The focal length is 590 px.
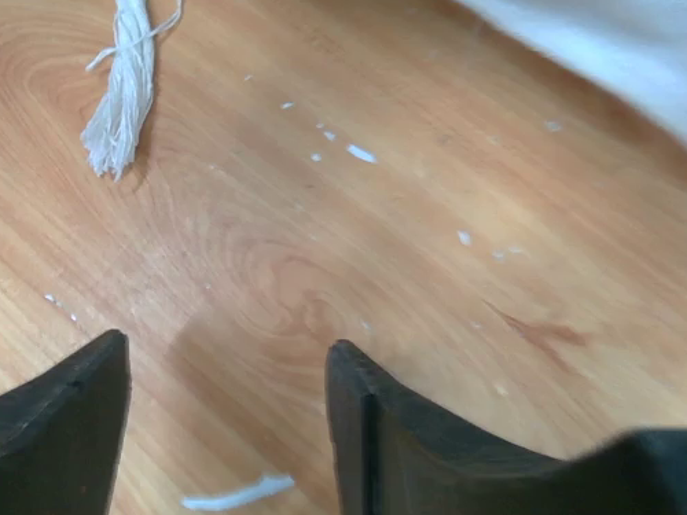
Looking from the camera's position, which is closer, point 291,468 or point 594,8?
point 594,8

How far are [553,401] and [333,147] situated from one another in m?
0.10

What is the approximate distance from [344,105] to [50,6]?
9.9cm

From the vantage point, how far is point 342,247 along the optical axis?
0.17 meters

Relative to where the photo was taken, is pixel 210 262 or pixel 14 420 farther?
pixel 210 262

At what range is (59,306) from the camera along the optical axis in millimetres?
170

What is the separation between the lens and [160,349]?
17.1 centimetres

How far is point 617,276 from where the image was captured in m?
0.18

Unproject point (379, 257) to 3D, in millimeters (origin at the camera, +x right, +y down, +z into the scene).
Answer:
(10, 0, 175)

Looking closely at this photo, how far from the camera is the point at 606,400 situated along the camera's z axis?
0.574 feet

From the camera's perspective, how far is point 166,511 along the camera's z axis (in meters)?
0.17

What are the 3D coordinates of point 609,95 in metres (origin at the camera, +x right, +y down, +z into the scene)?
(0.074, -0.046, 0.181)

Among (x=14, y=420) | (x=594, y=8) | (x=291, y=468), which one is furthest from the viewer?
(x=291, y=468)

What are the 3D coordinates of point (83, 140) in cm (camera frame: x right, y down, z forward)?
(-8.1, -3.7, 17.4)

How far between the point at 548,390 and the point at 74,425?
0.13 metres

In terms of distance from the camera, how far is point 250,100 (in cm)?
17.7

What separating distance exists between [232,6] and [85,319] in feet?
0.35

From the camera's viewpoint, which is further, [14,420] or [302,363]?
[302,363]

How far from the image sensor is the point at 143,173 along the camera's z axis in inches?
6.86

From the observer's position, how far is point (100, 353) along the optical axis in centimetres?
12.2

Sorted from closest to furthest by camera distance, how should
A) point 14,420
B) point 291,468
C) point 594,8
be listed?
point 14,420, point 594,8, point 291,468

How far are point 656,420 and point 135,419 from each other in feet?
0.48

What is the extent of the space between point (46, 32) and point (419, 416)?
16.6cm
